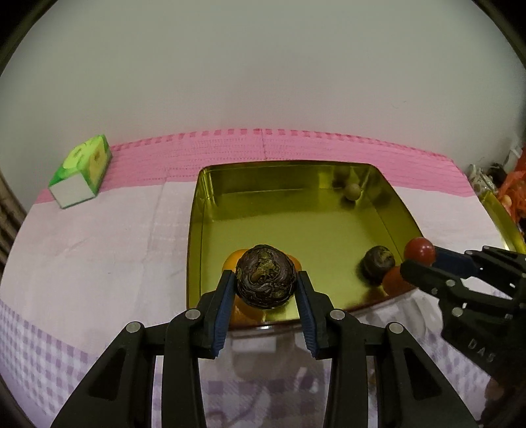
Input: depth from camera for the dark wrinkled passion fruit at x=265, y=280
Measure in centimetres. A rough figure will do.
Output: about 11 cm
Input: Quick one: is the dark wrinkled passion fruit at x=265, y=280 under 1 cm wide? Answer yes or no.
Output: no
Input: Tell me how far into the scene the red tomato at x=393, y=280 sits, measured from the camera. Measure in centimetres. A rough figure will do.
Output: about 16 cm
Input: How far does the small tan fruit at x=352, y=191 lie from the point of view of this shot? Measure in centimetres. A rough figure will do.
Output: about 25 cm
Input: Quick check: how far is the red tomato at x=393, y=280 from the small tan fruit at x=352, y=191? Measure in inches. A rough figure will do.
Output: about 5 in
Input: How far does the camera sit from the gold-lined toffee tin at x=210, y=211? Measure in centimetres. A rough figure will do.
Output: about 24 cm
